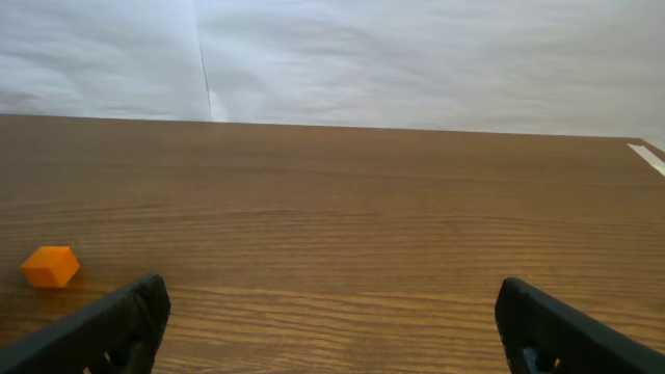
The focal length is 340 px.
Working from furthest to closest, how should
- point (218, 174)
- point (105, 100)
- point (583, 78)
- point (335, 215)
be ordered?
1. point (105, 100)
2. point (583, 78)
3. point (218, 174)
4. point (335, 215)

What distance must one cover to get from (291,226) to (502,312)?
304 mm

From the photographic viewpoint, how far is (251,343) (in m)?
0.26

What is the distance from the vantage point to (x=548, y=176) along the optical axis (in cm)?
50.2

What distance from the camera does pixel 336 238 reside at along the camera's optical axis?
1.219 ft

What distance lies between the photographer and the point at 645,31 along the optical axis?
1.715 ft

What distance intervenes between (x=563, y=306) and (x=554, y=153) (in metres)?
0.59

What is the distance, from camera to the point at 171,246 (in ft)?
1.15

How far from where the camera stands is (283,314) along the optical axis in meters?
0.29

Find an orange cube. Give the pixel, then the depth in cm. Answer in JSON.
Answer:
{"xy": [50, 266], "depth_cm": 28.9}

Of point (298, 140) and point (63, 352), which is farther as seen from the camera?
point (298, 140)

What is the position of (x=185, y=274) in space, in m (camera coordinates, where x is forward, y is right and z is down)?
(0.320, -0.140, 0.080)

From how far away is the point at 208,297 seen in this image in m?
0.30

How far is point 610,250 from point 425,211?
20.2cm

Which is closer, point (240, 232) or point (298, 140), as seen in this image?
point (240, 232)

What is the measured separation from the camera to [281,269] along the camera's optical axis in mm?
329

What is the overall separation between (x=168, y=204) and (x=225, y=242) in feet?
0.35

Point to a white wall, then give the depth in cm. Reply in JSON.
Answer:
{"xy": [417, 62], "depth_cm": 55.8}

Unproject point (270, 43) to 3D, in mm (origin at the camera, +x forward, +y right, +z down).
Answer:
(548, -101, -239)
